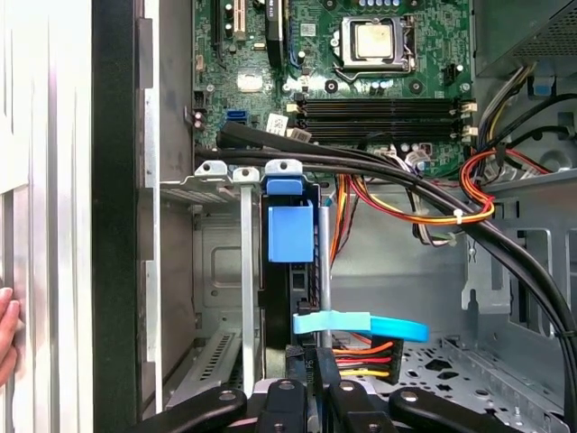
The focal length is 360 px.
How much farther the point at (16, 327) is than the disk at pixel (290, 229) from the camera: 152 millimetres.
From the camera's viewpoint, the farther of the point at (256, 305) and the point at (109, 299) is the point at (256, 305).
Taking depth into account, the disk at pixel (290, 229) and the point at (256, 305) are 41 millimetres apart.
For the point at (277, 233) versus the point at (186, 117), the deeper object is the point at (186, 117).
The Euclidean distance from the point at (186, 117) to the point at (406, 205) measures 206 millimetres.
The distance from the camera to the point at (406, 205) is 326 millimetres.
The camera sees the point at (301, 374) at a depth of 167 millimetres.
